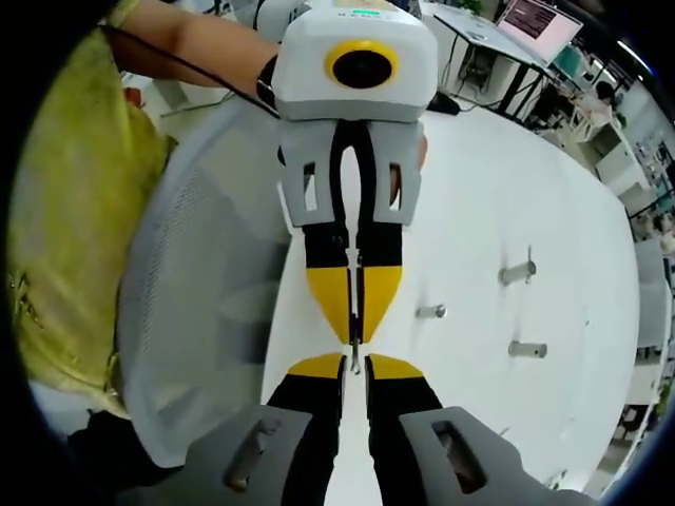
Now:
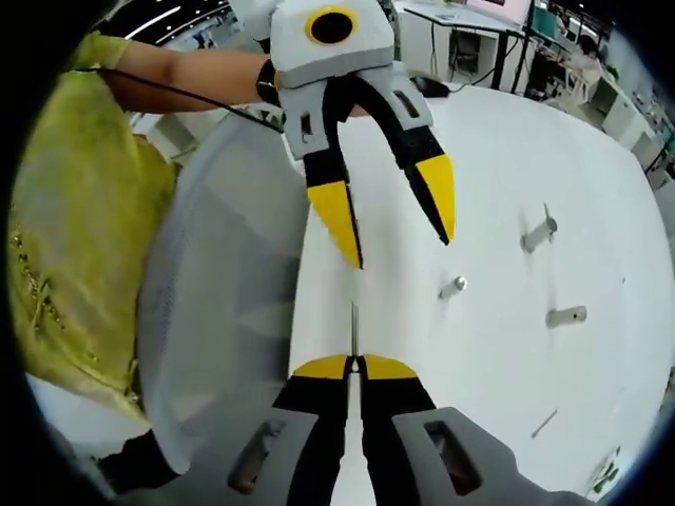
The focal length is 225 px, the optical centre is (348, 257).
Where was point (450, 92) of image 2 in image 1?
[460, 111]
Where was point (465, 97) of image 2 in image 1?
[473, 120]
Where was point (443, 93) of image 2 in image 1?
[453, 110]
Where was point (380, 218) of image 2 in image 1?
hidden
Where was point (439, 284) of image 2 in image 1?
[418, 302]
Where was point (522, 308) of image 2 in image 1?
[489, 335]
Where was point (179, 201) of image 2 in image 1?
[170, 184]
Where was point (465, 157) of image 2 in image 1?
[463, 182]
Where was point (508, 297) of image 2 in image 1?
[478, 324]
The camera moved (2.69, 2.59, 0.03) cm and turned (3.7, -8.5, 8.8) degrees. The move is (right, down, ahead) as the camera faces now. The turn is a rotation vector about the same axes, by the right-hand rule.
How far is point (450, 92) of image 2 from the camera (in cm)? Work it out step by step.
Match in image 1: (460, 111)
Lens distortion: too large to triangulate
Depth by eye ≈ 35.5 cm
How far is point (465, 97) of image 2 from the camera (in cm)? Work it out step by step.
Match in image 1: (473, 120)
Lens distortion: too large to triangulate
Depth by eye ≈ 34.5 cm
